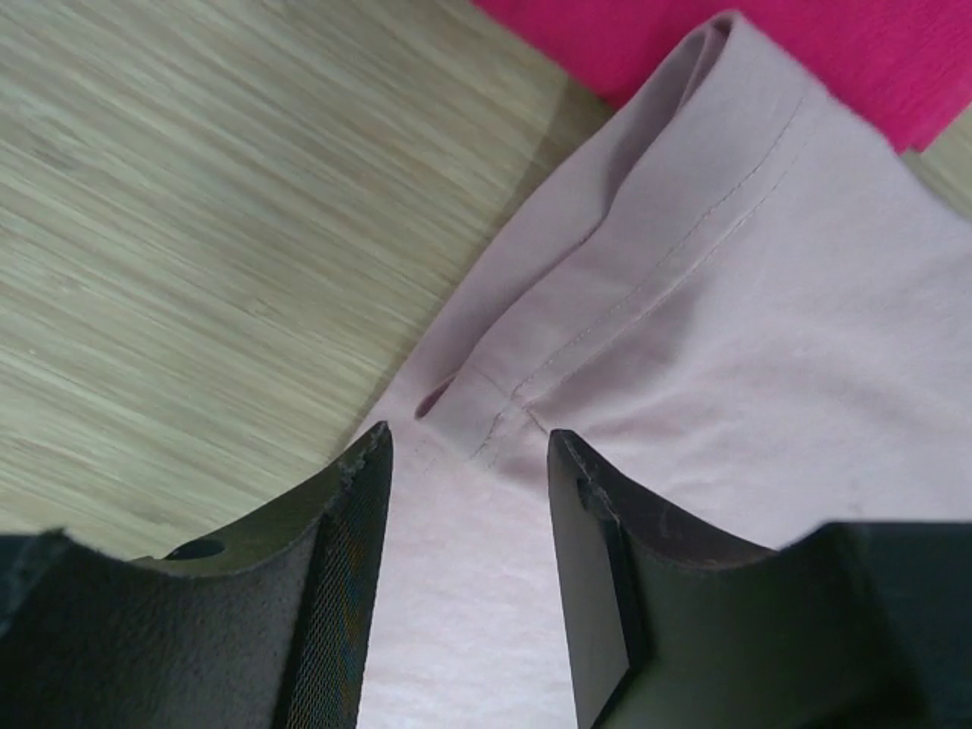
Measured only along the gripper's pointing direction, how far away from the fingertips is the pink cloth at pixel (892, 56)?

5.4 cm.

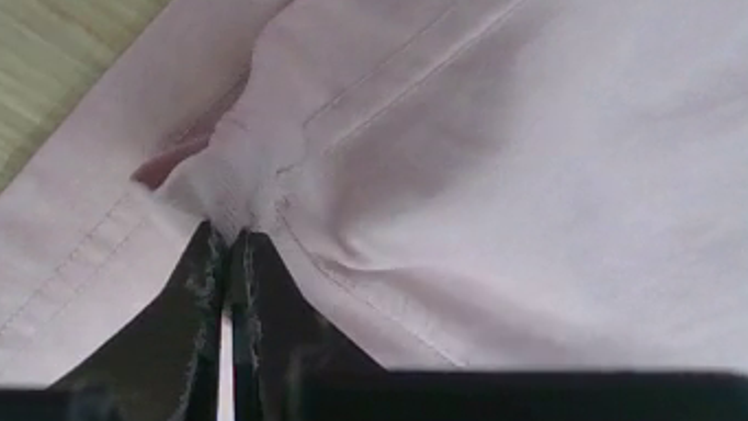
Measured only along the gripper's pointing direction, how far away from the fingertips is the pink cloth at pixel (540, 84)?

2.9 cm.

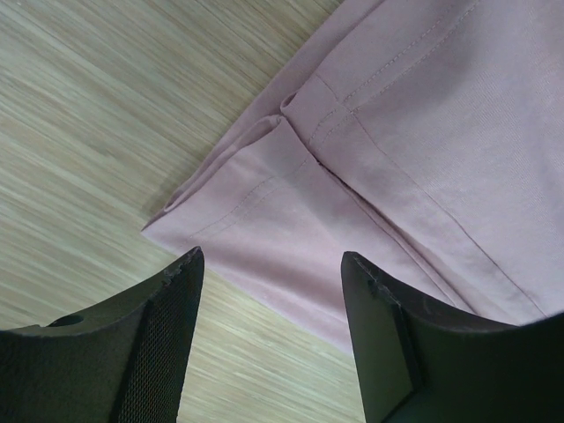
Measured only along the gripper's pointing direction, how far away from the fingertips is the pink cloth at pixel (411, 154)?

3.9 cm.

